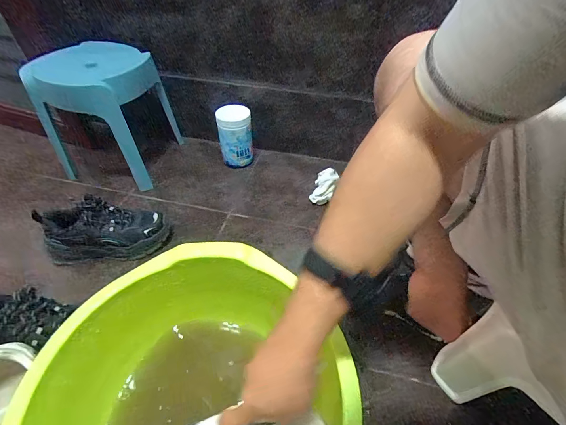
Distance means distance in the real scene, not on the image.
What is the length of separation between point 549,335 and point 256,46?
79.2 cm

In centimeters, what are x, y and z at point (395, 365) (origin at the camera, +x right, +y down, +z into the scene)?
(20.4, 27.7, 55.9)

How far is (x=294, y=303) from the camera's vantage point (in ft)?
0.93

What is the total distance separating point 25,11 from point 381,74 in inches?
31.90

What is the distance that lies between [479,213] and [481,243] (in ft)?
0.12

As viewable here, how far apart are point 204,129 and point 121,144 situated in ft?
1.02

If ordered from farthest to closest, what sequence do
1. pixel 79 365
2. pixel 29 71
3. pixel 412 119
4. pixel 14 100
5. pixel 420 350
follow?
pixel 14 100 > pixel 29 71 > pixel 420 350 > pixel 79 365 > pixel 412 119

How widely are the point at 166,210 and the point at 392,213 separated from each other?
667 mm

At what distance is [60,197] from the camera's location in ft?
2.70

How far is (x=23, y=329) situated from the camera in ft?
1.61

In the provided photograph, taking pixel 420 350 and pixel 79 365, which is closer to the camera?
pixel 79 365

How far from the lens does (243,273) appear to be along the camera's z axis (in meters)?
0.50

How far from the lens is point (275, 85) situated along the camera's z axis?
88.0cm

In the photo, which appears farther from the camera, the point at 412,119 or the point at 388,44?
the point at 388,44

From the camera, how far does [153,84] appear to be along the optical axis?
786mm

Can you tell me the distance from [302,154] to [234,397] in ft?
2.33

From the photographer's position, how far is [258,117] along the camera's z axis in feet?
3.15

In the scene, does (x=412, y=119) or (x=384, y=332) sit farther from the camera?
(x=384, y=332)

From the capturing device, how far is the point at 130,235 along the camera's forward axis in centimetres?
68.5

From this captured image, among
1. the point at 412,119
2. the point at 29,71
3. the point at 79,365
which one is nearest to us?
the point at 412,119

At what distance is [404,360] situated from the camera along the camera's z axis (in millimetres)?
563

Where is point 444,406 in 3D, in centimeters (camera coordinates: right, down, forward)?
(27.2, 32.7, 52.0)

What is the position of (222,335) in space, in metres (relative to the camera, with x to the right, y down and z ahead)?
(-0.113, 0.231, 0.579)
